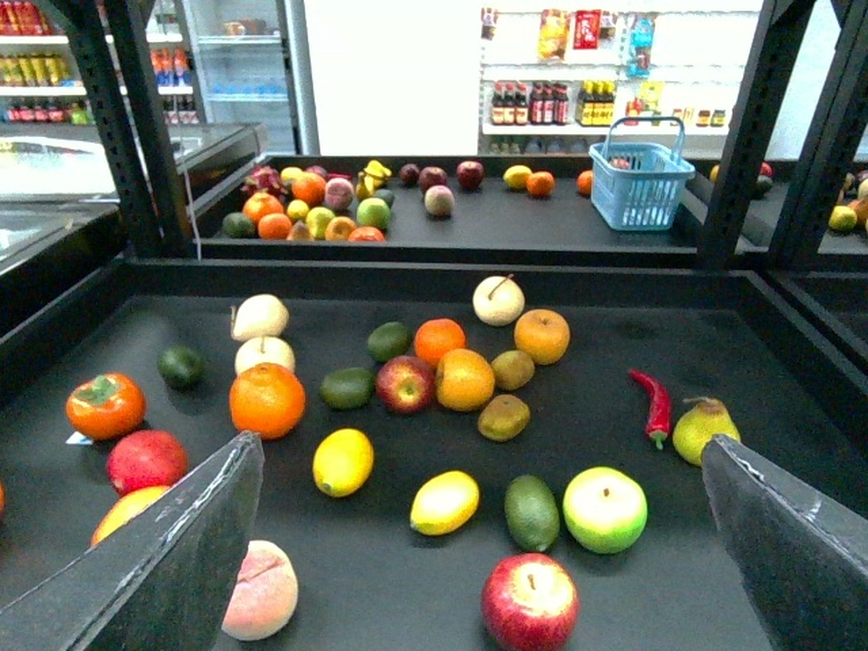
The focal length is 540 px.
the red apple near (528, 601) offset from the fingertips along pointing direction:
20.3 centimeters
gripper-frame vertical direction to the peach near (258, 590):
down
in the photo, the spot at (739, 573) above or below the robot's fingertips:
below
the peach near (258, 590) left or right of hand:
left
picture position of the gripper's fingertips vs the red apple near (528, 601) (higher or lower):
higher
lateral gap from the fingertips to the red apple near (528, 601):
right by 7.1 centimeters
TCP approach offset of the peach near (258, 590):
20.8 centimeters
